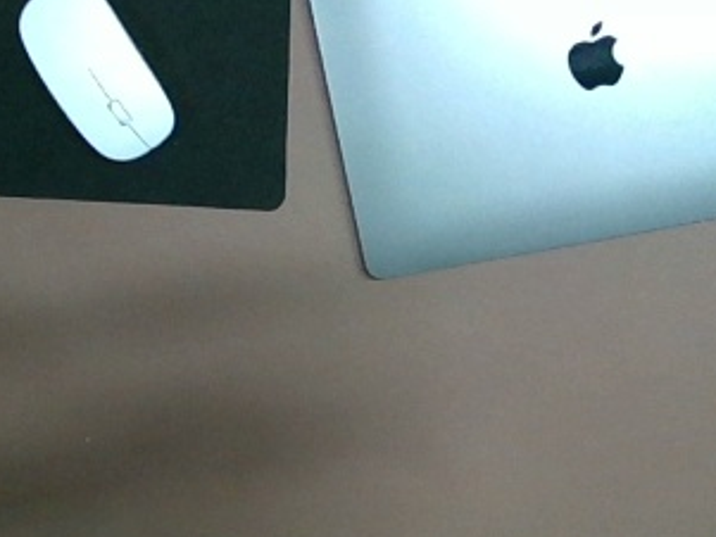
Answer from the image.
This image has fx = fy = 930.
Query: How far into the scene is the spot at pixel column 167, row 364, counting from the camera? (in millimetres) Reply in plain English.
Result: From where the picture was taken, the spot at pixel column 167, row 364 is about 587 mm away.
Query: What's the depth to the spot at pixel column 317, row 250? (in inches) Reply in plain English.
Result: Measured from the camera, the spot at pixel column 317, row 250 is 22.2 in away.
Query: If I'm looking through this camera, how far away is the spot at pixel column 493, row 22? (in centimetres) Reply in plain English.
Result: From the viewpoint of this photo, the spot at pixel column 493, row 22 is 52.1 cm away.
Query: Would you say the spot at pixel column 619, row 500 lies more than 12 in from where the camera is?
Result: yes
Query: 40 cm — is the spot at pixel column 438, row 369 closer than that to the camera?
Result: no
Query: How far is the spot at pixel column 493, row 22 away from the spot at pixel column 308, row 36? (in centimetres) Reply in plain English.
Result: The spot at pixel column 493, row 22 and the spot at pixel column 308, row 36 sit about 10.8 cm from each other.
